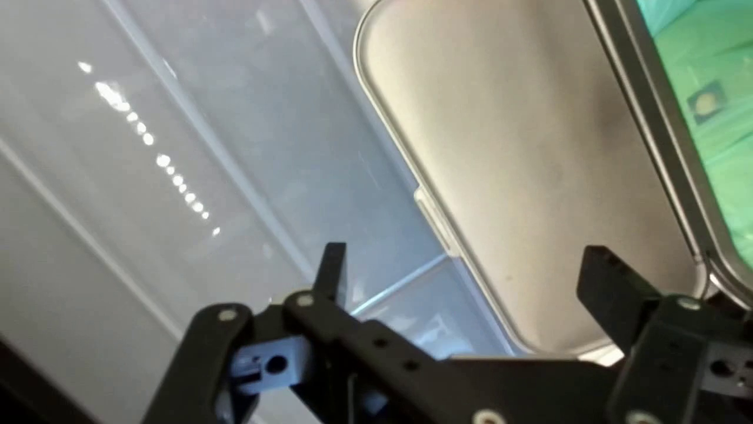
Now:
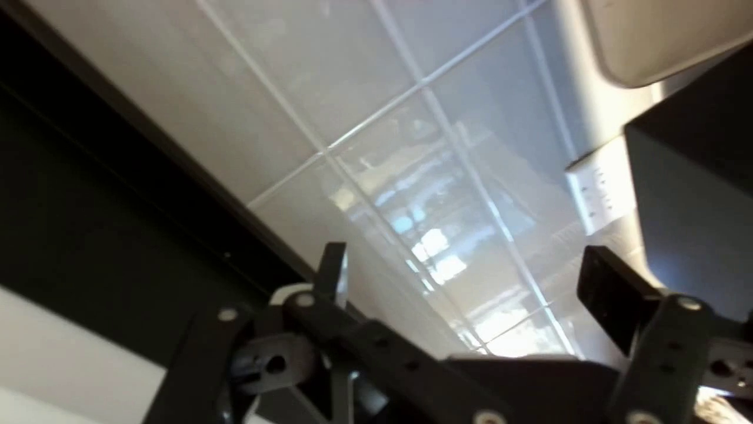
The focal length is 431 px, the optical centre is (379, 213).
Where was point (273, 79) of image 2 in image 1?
[182, 314]
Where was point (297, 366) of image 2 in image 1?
on the gripper
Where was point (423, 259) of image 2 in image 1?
out of view
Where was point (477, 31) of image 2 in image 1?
[411, 264]
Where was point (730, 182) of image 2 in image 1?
out of view
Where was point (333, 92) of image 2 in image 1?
hidden
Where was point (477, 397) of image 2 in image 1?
on the gripper
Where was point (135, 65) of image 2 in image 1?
[25, 304]
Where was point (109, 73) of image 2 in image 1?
out of view
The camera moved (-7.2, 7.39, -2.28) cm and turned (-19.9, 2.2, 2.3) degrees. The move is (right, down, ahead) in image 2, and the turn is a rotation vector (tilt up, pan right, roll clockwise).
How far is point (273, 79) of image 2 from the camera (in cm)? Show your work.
Match in image 1: (182, 314)
Lens distortion: small
Without the rotation = (182, 314) rotated by (19.9, -2.2, -2.3) degrees = (168, 171)
Parallax in x = 168 − 273 = -105 px
Pixels from centre = 168 − 379 = -211 px
Depth = (focal length × move right − pixels from centre × move ahead) / parallax = (431 × (-7.2) − (-211) × (-2.28)) / (-105) = (-3103.2 − 481.08) / (-105) = -3584.28 / (-105) = 34.1 cm
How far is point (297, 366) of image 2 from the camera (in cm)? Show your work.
Match in image 1: it moves with the camera, so can't triangulate
Depth by eye ≈ 11.7 cm
